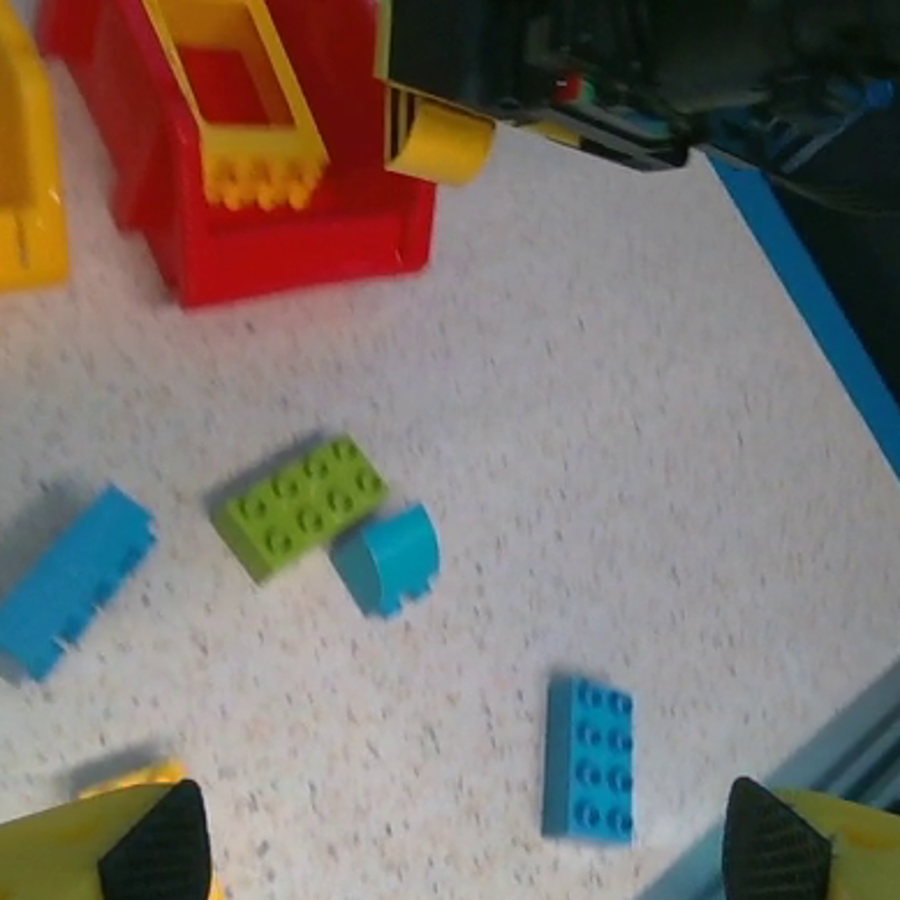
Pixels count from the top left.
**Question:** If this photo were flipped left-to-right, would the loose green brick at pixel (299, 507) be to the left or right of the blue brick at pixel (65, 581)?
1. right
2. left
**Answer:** 2. left

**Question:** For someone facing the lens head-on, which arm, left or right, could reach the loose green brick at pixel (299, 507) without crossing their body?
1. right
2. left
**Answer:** 1. right

